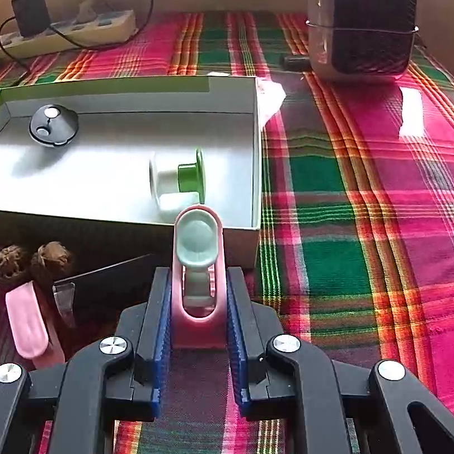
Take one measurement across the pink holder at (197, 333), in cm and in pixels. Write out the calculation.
Physical size ≈ 1.8 cm
Edge pixels: (171, 276), (225, 276)
Apparent size = 225 - 171 = 54 px
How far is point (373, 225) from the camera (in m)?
0.193
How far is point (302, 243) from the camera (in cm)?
19.0
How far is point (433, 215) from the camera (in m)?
0.193
